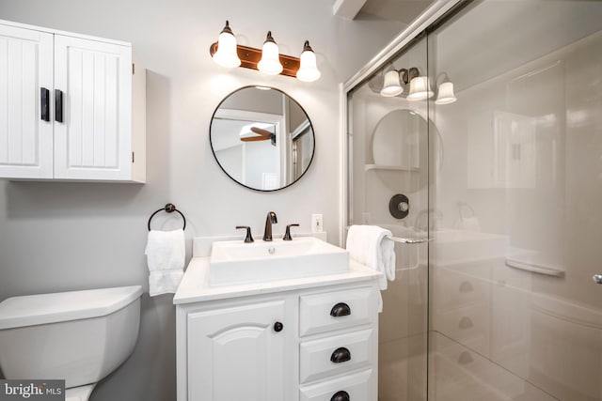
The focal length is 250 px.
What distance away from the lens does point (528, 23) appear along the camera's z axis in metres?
0.83

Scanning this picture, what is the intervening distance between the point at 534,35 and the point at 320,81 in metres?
1.06

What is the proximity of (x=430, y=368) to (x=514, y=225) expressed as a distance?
0.75 metres

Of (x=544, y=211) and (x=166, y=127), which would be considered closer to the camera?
(x=544, y=211)

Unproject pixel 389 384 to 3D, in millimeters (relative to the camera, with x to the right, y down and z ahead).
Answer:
(493, 1023, 1371)

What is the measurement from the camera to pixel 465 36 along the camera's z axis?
97 centimetres

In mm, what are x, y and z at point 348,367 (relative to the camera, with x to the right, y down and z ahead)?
(203, 714, 1054)

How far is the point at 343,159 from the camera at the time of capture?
65.3 inches

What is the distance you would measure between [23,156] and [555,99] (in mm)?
1932

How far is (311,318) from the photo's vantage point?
0.99m

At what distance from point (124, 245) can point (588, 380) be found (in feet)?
6.18

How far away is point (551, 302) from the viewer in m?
0.81

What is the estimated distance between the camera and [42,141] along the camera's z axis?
1007mm

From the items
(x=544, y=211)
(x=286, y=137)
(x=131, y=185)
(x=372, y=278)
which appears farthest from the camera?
(x=286, y=137)

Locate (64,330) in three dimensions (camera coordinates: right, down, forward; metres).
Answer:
(-0.93, 0.51, 0.97)

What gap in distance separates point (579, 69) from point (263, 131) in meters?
1.30

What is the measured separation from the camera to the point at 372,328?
1091mm

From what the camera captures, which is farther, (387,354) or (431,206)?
(387,354)

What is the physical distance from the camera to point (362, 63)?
5.76ft

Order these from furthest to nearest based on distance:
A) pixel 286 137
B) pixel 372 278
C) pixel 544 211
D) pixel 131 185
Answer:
1. pixel 286 137
2. pixel 131 185
3. pixel 372 278
4. pixel 544 211

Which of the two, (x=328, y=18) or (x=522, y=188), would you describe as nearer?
(x=522, y=188)

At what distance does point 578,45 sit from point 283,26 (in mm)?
1386

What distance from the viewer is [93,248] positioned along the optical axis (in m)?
1.23
